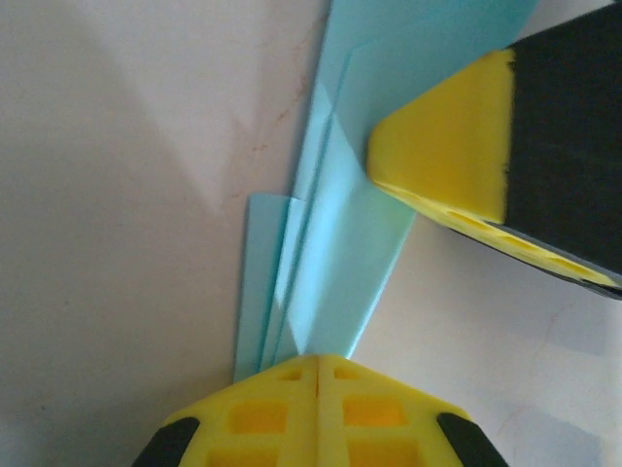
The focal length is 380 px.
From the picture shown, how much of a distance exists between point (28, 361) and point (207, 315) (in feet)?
0.10

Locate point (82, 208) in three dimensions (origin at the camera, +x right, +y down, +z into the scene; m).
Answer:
(-0.041, -0.004, 0.068)

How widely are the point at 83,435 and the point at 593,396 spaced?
25.8 cm

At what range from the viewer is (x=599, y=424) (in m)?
0.23

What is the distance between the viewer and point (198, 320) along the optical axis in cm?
8.2

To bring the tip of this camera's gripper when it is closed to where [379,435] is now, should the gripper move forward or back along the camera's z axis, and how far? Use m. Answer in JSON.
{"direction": "back", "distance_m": 0.036}

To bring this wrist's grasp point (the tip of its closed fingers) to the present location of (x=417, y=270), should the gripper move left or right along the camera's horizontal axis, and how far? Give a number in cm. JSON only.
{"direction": "right", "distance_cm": 3.2}

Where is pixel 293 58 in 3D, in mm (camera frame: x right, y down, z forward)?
(-4, -42, 91)

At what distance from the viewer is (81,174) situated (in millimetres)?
68

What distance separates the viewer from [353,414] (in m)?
0.07

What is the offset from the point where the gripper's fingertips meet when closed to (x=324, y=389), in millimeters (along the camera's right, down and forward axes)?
(1, -5, -21)

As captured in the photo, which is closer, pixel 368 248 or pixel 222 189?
pixel 222 189

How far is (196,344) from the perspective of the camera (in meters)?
0.08

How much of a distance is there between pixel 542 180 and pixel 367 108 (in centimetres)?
5.0

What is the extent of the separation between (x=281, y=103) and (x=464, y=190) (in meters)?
0.05

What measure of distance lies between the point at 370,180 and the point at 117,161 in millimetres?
64

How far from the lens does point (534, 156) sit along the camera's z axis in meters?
0.07

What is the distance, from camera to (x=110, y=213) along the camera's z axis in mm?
71

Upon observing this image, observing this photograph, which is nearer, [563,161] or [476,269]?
[563,161]

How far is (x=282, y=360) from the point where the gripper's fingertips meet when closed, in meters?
0.009

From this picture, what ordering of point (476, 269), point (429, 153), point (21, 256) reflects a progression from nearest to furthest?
point (21, 256) → point (429, 153) → point (476, 269)

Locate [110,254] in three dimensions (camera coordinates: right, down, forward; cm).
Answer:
(-3.8, 0.4, 7.1)

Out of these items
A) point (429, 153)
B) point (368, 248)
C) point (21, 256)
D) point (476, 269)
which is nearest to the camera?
point (21, 256)

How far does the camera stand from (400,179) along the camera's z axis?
0.09 metres

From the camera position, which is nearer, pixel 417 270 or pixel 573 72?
pixel 573 72

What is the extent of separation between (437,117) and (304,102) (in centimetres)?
3.2

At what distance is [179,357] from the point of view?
3.13 inches
